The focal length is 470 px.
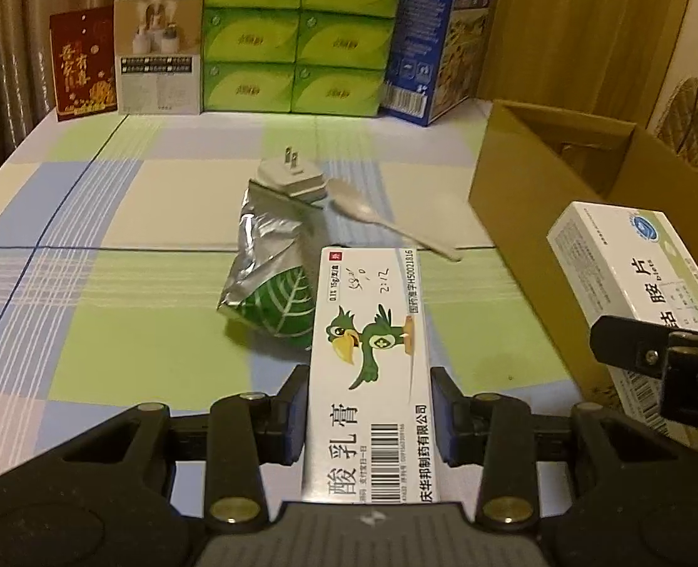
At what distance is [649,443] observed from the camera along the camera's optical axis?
0.242ft

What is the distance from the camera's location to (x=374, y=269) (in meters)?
0.175

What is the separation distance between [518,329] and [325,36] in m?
0.472

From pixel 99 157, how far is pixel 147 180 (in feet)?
0.329

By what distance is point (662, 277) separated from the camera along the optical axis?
6.80 inches

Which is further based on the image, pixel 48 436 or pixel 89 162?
pixel 89 162

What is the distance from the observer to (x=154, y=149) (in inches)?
21.47

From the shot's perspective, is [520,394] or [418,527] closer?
[418,527]

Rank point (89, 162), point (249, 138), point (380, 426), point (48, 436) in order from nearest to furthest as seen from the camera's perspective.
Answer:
point (380, 426), point (48, 436), point (89, 162), point (249, 138)

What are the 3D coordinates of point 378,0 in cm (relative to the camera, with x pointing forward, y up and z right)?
(55.6, 38.6, 3.7)

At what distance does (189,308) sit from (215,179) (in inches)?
8.05

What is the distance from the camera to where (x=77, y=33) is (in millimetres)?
505

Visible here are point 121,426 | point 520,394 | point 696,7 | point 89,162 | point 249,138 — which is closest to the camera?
point 121,426

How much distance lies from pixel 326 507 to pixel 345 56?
65.4 centimetres

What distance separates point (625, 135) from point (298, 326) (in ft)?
1.500

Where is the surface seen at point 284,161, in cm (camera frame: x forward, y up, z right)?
(49.0, 13.1, -7.1)

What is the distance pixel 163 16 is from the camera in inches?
20.76

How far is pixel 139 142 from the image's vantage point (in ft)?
1.825

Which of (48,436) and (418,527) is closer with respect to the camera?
(418,527)

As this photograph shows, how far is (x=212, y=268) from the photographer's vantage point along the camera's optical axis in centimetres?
39.8

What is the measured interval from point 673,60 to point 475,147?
684 mm

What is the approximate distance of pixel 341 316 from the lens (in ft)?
0.523

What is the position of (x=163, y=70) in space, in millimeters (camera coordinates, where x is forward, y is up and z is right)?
(581, 300, -269)
